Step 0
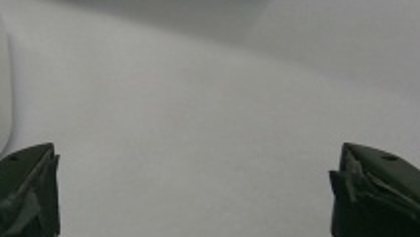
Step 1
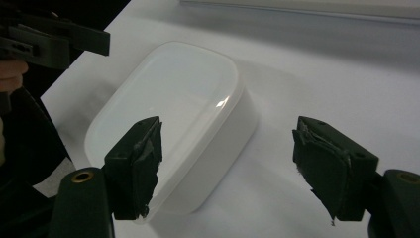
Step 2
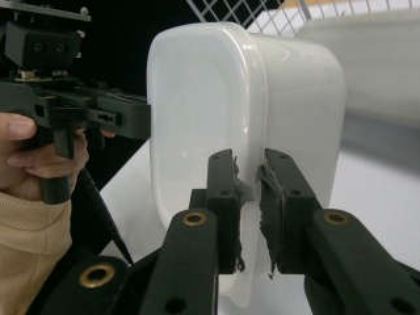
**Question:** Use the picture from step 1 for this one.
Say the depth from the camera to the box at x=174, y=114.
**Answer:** 5.9 in

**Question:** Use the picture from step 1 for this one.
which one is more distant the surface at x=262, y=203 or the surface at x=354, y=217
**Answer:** the surface at x=262, y=203

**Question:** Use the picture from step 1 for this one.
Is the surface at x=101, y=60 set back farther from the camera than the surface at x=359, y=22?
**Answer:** yep

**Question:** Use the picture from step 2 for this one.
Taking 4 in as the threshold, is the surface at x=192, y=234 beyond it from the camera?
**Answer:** nope

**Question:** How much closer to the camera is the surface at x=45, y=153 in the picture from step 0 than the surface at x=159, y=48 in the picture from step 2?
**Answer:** 3.3 in

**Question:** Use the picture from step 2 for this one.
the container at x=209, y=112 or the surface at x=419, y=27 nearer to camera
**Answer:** the container at x=209, y=112

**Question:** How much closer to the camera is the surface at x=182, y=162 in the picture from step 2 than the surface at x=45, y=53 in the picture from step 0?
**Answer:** 2.4 in

